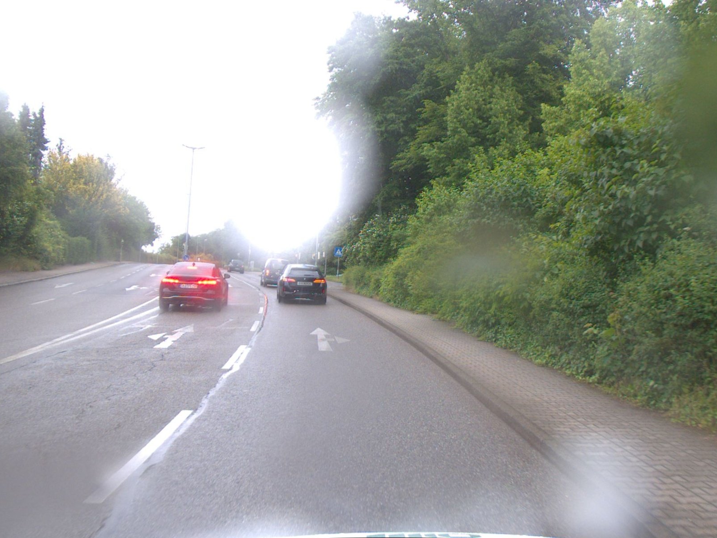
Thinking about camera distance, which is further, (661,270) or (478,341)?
(478,341)

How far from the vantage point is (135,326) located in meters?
17.1

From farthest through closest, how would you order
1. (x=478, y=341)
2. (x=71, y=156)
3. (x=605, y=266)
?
(x=71, y=156) → (x=478, y=341) → (x=605, y=266)

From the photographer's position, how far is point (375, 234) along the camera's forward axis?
37781mm

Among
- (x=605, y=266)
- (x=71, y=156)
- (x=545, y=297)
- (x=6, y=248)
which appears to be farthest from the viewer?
(x=71, y=156)

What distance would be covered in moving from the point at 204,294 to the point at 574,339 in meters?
13.2

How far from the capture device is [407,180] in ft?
139

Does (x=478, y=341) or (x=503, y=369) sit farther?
(x=478, y=341)

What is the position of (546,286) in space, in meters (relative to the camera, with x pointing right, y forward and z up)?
(3.08, 11.74, -0.28)

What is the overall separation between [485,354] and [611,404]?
4.31m

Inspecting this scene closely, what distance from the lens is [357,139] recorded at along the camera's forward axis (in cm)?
3979

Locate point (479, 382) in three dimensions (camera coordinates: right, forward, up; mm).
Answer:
(1517, 9008, -1354)

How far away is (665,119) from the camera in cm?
886

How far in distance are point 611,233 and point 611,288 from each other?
73 centimetres

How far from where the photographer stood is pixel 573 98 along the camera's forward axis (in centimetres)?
2307

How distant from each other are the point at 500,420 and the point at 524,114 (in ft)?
108

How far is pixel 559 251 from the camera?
42.3 feet

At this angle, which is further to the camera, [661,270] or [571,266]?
[571,266]

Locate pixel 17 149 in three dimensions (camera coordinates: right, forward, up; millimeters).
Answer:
(-14916, 32269, 5017)

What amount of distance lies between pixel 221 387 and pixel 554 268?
6254 mm

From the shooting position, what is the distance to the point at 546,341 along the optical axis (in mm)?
11727

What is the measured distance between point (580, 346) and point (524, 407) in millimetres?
3164

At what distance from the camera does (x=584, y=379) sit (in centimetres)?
956
